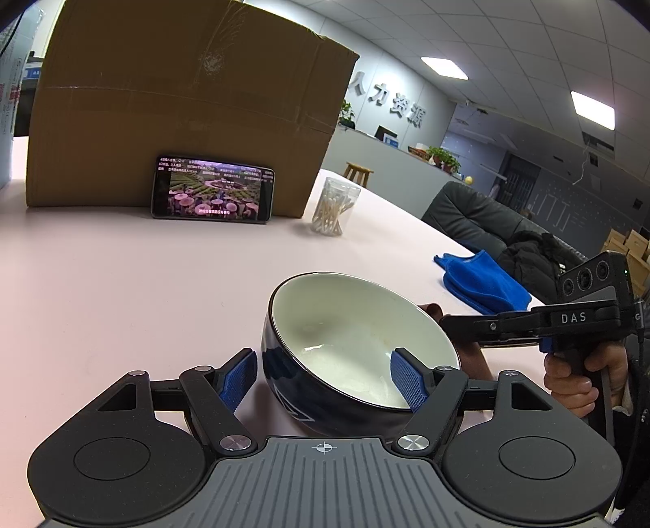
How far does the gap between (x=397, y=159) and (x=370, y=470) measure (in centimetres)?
384.3

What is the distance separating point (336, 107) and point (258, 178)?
0.15 meters

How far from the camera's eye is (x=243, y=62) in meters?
0.28

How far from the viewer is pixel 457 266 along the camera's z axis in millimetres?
444

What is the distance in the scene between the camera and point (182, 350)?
0.17m

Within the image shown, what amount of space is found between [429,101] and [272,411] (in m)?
5.70

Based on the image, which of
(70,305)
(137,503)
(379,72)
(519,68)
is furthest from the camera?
(379,72)

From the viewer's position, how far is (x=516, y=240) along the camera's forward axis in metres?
1.43

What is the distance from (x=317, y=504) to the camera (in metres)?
0.04

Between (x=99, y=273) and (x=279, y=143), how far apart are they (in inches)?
10.94

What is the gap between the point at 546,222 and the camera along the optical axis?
4353mm

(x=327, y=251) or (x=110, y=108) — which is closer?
(x=110, y=108)

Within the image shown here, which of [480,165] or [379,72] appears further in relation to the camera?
[480,165]

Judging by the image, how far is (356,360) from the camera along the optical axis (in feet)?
0.61

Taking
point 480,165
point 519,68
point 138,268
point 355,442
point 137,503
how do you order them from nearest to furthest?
point 137,503, point 355,442, point 138,268, point 519,68, point 480,165

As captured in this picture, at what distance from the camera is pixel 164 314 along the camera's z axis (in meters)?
0.19

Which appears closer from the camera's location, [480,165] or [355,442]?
[355,442]

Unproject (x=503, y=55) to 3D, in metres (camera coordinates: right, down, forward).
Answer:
(2.021, -2.540, 2.221)

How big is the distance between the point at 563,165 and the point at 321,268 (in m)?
6.01

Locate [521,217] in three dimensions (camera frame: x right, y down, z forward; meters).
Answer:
(1.183, -0.378, 1.505)

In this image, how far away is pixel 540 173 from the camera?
453.8 cm

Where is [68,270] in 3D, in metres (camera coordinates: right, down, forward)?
(-0.211, -0.009, 0.183)

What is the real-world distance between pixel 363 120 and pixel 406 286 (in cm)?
439.4
